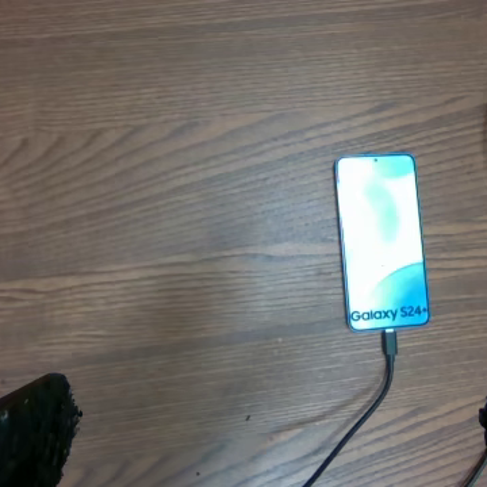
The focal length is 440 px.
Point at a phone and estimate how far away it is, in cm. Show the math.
Pixel: (376, 177)
Edge pixels: (374, 156), (389, 327)
Apparent size = √((389 - 374)² + (327 - 156)²) = 172 px
Actual size ≈ 15.5 cm
Distance from the camera = focal length × actual size / apparent size = 440 × 15.5 / 172 = 39.7 cm
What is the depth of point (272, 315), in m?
0.39
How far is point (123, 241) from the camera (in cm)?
38.0
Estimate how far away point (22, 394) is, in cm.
8.0
